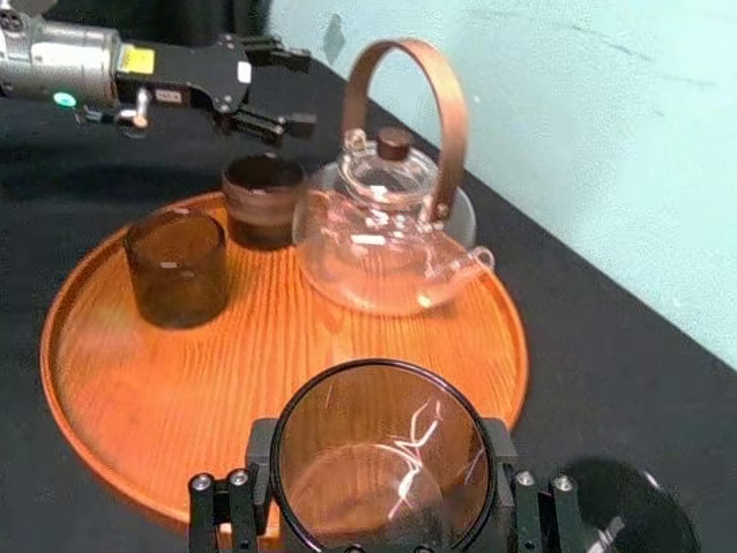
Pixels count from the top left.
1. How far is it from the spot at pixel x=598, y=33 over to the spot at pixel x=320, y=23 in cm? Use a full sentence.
The estimated distance from the spot at pixel x=320, y=23 to the spot at pixel x=598, y=33 is 54.0 cm.
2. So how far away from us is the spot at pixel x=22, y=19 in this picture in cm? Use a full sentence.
The estimated depth of the spot at pixel x=22, y=19 from the camera is 34.1 cm.
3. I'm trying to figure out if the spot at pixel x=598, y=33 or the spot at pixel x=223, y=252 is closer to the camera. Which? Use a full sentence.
Of the spot at pixel x=598, y=33 and the spot at pixel x=223, y=252, nearest the camera position is the spot at pixel x=223, y=252.
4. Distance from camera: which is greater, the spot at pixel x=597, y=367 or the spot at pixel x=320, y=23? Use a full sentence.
Between the spot at pixel x=597, y=367 and the spot at pixel x=320, y=23, the one lying at greater depth is the spot at pixel x=320, y=23.
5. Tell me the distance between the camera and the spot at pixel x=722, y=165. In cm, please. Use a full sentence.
The camera's distance to the spot at pixel x=722, y=165 comes out to 38.8 cm.
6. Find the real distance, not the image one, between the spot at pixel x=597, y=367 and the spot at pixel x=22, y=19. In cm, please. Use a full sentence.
Taking depth into account, the spot at pixel x=597, y=367 and the spot at pixel x=22, y=19 are 46.0 cm apart.
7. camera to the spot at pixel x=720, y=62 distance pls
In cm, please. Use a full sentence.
The estimated depth of the spot at pixel x=720, y=62 from the camera is 37.5 cm.
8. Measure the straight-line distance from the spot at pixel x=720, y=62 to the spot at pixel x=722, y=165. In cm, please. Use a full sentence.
Measured in 3D, the distance from the spot at pixel x=720, y=62 to the spot at pixel x=722, y=165 is 7.2 cm.
